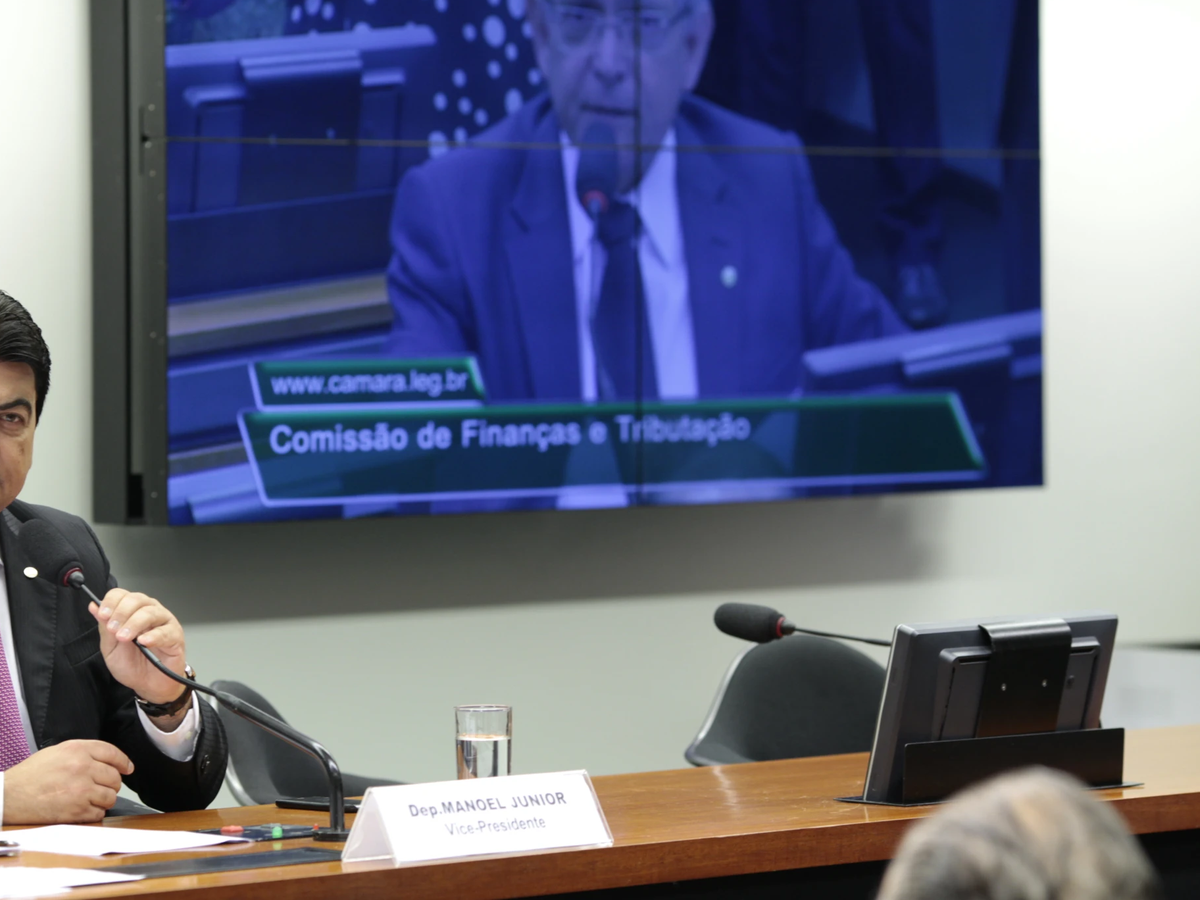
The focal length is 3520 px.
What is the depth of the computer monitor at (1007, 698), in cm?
488.7
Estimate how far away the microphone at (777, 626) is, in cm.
550.0
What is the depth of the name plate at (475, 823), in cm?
409.8
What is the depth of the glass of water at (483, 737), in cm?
464.8
